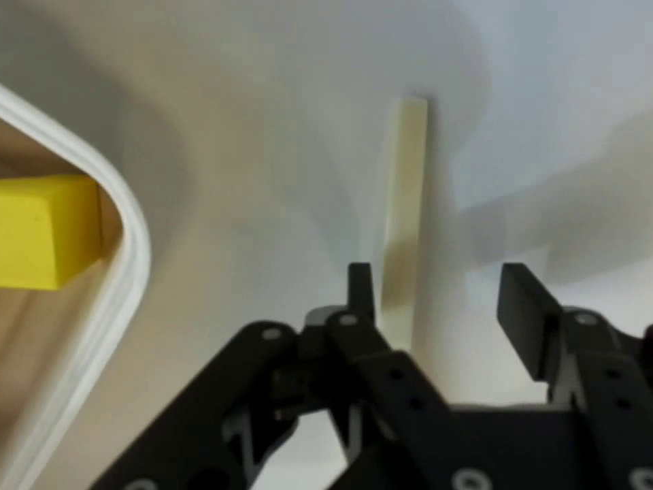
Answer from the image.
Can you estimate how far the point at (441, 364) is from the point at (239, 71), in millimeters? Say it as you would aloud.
one hundred twenty-nine millimetres
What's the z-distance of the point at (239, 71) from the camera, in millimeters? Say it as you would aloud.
one hundred sixty-one millimetres
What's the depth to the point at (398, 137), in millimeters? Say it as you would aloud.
one hundred sixty-four millimetres
